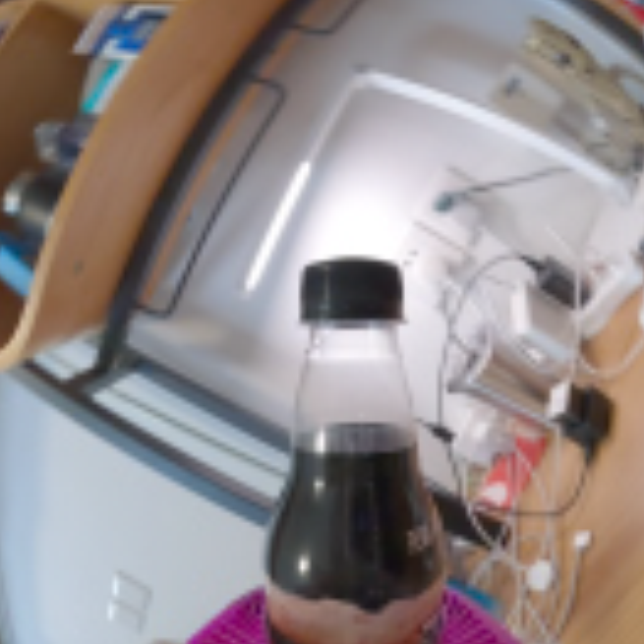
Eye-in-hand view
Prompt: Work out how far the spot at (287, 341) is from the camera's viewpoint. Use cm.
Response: 59.3 cm

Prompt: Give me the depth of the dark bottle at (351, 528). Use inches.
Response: 3.5 in

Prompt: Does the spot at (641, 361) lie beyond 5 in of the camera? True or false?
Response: true

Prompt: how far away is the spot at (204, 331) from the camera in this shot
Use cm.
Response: 60.4 cm

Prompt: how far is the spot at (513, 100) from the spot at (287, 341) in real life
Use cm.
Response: 45.7 cm

